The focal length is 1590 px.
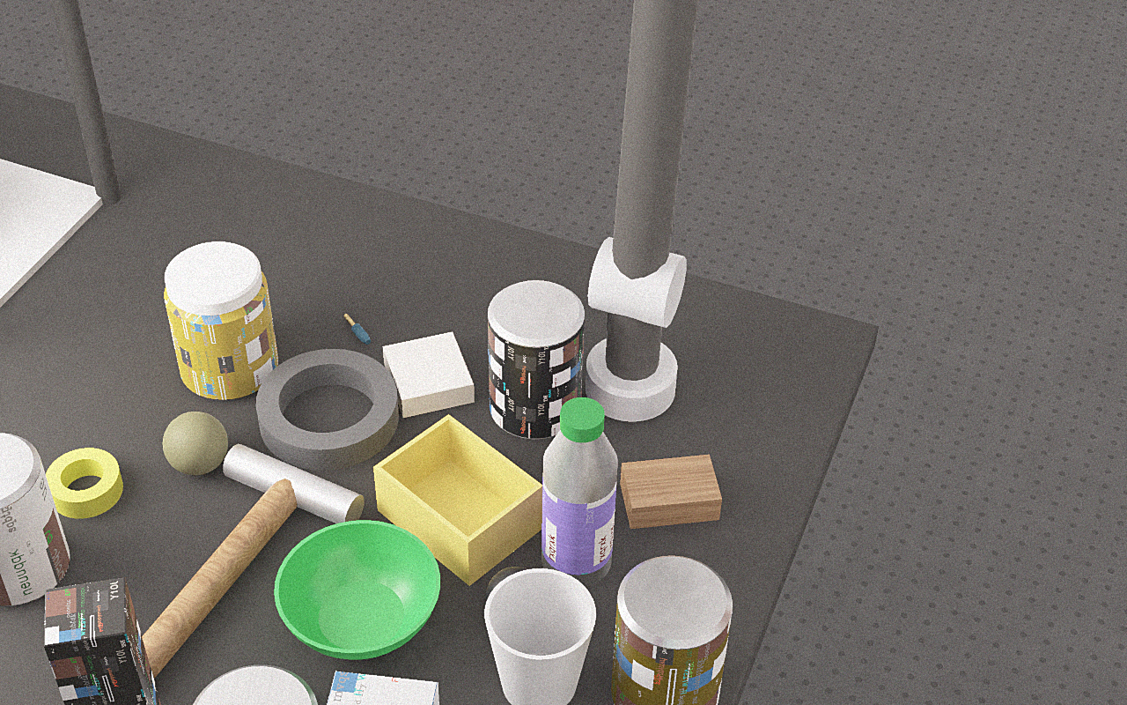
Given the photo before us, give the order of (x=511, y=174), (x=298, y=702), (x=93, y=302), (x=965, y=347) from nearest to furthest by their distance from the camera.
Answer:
1. (x=298, y=702)
2. (x=93, y=302)
3. (x=965, y=347)
4. (x=511, y=174)

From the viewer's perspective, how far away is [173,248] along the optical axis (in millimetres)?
1421

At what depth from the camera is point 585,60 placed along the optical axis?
2782mm

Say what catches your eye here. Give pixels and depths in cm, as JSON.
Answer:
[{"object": "plug", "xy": [358, 330], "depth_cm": 133.8}]

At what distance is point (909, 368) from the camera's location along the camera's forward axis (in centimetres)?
224.6

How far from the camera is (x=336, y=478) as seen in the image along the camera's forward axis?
123.1 cm

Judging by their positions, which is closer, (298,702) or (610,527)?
(298,702)

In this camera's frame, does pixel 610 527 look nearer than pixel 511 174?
Yes

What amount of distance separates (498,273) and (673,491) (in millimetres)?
306

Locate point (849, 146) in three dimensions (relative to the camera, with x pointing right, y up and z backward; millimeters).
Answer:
(470, 338, -2616)

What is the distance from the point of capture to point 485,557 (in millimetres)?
1155

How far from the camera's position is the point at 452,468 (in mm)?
1237

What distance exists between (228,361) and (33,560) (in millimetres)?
223

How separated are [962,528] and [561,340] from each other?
3.341 ft

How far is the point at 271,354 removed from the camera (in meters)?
1.287

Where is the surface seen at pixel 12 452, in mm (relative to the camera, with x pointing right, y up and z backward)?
(-380, -69, -1097)

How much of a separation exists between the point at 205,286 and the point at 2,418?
0.677ft

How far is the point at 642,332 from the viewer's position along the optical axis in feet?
4.029
